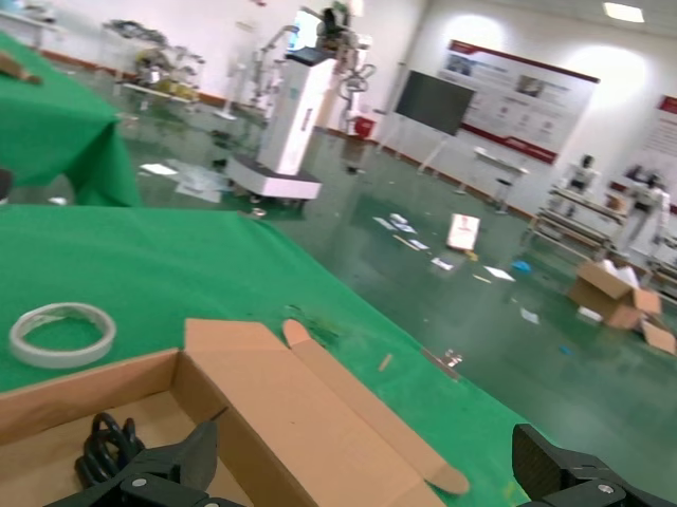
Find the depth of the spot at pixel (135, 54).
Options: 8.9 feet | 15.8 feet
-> 15.8 feet
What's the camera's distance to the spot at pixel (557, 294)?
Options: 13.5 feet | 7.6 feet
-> 13.5 feet
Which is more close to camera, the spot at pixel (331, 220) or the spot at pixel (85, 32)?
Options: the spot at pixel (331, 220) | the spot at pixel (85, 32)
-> the spot at pixel (331, 220)
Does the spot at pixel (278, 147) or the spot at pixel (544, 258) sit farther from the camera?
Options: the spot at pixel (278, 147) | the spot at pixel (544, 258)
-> the spot at pixel (544, 258)
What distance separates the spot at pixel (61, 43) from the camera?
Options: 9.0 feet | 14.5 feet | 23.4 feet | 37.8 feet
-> 14.5 feet
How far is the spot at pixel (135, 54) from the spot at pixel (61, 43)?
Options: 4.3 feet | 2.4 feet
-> 2.4 feet
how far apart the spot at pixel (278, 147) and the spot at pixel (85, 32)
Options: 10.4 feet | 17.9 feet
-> 10.4 feet
